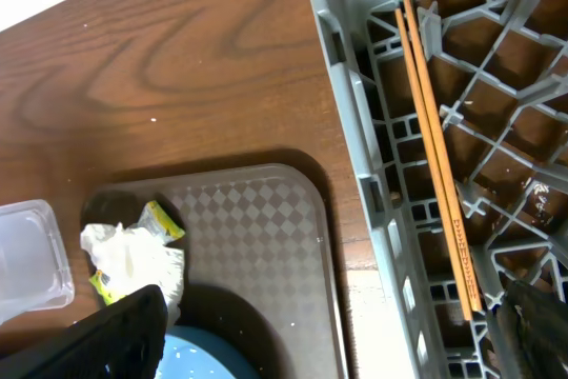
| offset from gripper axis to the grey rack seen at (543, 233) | 15.2 centimetres right; 5.9 centimetres down |
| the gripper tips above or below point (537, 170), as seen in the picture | below |
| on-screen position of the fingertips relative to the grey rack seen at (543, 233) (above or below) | below |
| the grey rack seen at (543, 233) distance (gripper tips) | 21.2 centimetres |
